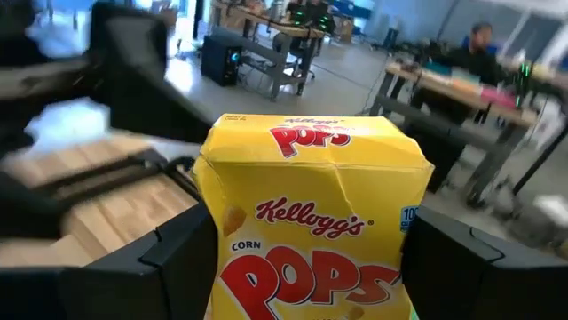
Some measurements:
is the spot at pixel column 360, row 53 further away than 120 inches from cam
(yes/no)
yes
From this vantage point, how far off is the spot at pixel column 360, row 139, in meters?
0.085 meters
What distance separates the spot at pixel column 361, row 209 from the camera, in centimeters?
8.3 centimeters
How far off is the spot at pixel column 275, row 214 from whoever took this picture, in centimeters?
8.4 centimeters
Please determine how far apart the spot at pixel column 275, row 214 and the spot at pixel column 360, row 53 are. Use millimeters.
5848 millimeters
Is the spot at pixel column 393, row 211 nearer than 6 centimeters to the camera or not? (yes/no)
no
